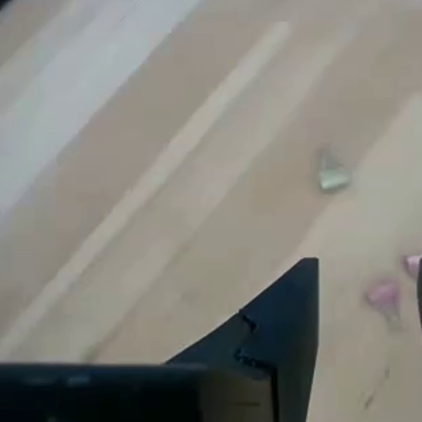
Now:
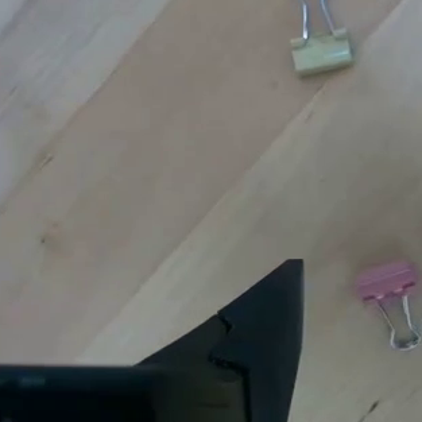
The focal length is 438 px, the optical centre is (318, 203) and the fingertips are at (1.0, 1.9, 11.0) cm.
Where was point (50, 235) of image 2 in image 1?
[186, 292]
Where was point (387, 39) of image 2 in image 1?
[365, 169]
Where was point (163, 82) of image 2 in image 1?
[252, 200]
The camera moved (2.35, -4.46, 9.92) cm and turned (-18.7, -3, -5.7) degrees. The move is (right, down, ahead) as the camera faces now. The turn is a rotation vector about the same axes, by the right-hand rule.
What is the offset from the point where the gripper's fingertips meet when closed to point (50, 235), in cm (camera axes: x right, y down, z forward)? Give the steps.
Match in image 1: (186, 292)
Lens distortion: small
Corrected for the turn = (186, 292) rotated by (18.7, 3, 5.7) degrees = (211, 135)
Parallax in x = 211 - 50 = 161 px
Pixels from centre = 211 - 318 = -107 px
Depth = (focal length * move right - pixels from centre * move ahead) / parallax = (438 * 2.35 - (-107) * 9.92) / 161 = (1029.3 - (-1061.44)) / 161 = 2090.74 / 161 = 13.0 cm
Right of the camera = (x - centre x) * depth / focal length = (50 - 318) * 13.0 / 438 = -8.0 cm
Down from the camera = (y - centre y) * depth / focal length = (235 - 203) * 13.0 / 438 = 0.9 cm
From the fingertips = (right, down, depth) - fingertips = (-8.0, 0.9, 13.0) - (1.0, 1.9, 11.0) = (-9.0, -1.0, 2.0) cm
Is that point where the fingertips would close? no
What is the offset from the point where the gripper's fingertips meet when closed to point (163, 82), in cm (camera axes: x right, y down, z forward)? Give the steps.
Match in image 1: (252, 200)
Lens distortion: small
Corrected for the turn = (252, 200) rotated by (18.7, 3, 5.7) degrees = (280, 46)
Parallax in x = 280 - 163 = 117 px
Pixels from centre = 280 - 318 = -38 px
Depth = (focal length * move right - pixels from centre * move ahead) / parallax = (438 * 2.35 - (-38) * 9.92) / 117 = (1029.3 - (-376.96)) / 117 = 1406.26 / 117 = 12.0 cm
Right of the camera = (x - centre x) * depth / focal length = (163 - 318) * 12.0 / 438 = -4.2 cm
Down from the camera = (y - centre y) * depth / focal length = (82 - 203) * 12.0 / 438 = -3.3 cm
From the fingertips = (right, down, depth) - fingertips = (-4.2, -3.3, 12.0) - (1.0, 1.9, 11.0) = (-5.2, -5.2, 1.0) cm
Is that point where the fingertips would close? no
